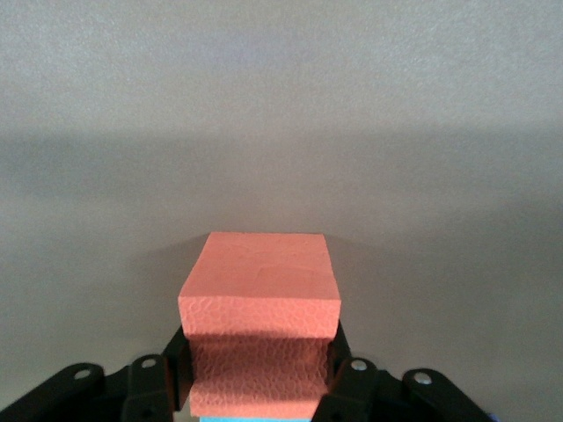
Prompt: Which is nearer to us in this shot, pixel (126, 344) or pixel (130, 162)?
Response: Pixel (130, 162)

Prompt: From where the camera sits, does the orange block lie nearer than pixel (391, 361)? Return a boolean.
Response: True

